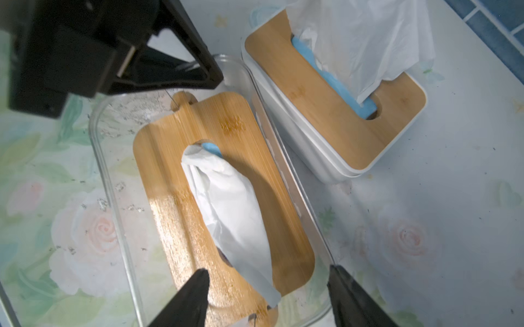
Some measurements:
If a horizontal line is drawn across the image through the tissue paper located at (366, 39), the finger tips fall below it.
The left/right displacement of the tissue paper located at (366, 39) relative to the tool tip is 7.8 centimetres to the right.
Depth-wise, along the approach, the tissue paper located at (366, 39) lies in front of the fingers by 10.9 centimetres.
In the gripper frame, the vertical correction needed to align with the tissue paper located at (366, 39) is 10.9 centimetres up.
